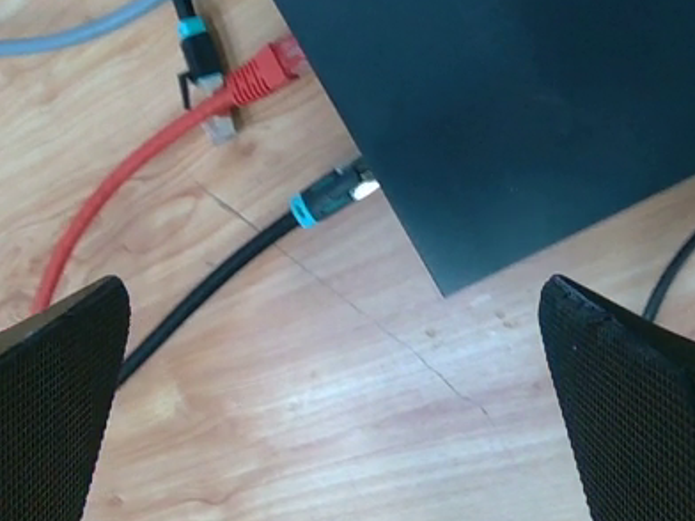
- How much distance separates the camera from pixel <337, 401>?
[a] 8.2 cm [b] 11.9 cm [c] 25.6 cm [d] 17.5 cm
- c
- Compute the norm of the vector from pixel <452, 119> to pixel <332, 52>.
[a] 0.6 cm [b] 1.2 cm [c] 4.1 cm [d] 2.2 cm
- c
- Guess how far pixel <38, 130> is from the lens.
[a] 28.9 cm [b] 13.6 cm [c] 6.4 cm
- a
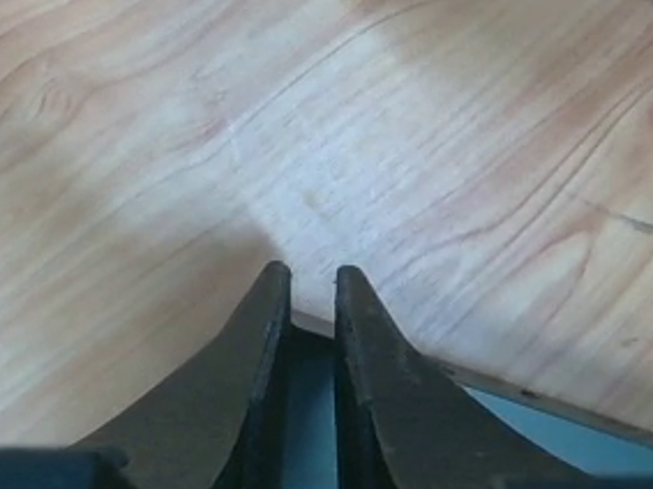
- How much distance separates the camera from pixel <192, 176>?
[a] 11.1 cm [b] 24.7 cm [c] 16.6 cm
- c
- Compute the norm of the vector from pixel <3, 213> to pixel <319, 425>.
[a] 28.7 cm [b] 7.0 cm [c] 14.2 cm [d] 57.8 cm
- b
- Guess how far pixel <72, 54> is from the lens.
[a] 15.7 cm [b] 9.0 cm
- a
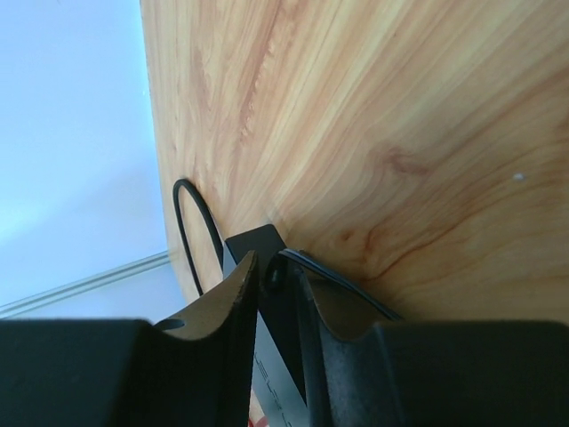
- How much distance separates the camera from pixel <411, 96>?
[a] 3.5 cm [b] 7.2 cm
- b
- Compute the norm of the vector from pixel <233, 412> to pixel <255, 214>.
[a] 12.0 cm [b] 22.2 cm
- a
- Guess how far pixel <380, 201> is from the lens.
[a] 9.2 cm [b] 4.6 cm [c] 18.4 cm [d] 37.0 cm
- a
